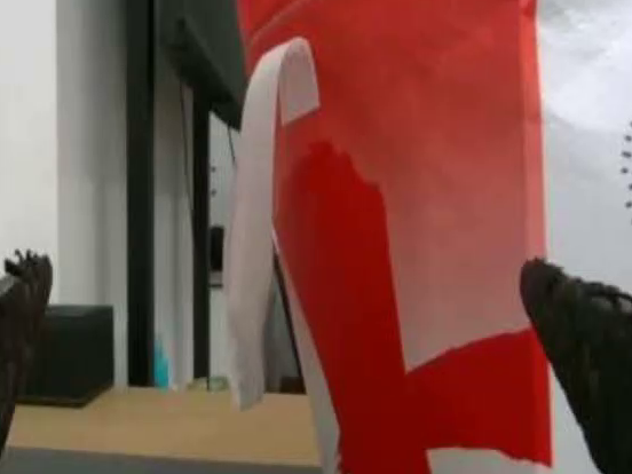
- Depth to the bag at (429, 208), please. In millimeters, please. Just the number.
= 199
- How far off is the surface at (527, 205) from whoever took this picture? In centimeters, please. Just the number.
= 18.2
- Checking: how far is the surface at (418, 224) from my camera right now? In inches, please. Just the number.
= 7.9
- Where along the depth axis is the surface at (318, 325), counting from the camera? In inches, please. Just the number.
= 9.6
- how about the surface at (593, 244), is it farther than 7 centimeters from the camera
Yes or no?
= Yes.
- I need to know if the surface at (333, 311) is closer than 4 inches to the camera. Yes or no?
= No.
